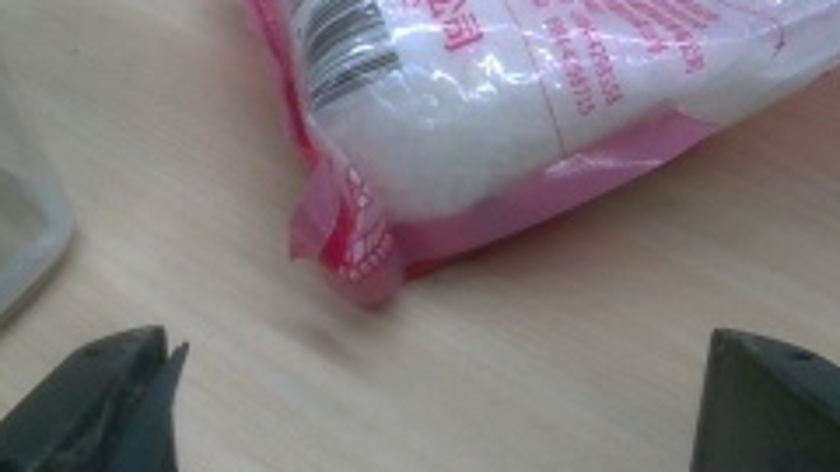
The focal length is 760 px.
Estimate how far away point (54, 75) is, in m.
0.23
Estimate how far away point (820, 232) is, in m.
0.18
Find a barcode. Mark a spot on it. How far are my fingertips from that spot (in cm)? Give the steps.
Where the fingertips would meet: pixel (423, 362), depth ≈ 11.2 cm
Barcode: pixel (351, 57), depth ≈ 15.4 cm
Forward = object depth - fingertip depth = 15.4 - 11.2 = 4.2 cm
Right of the fingertips ≈ -1.1 cm
Down from the fingertips ≈ -5.9 cm
Total distance = √(forward² + right² + down²) = √(4.2² + (-1.1)² + (-5.9)²) = 7.3 cm
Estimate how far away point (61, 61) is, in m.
0.23
